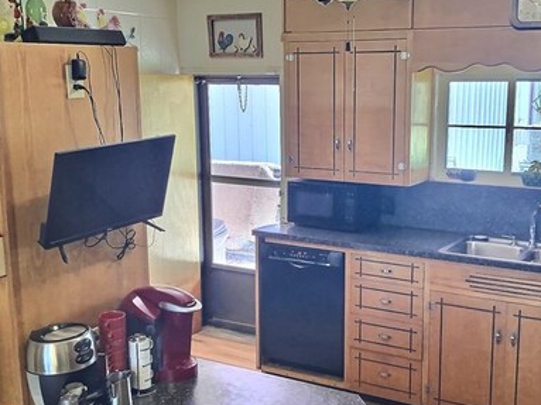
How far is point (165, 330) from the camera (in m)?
2.588
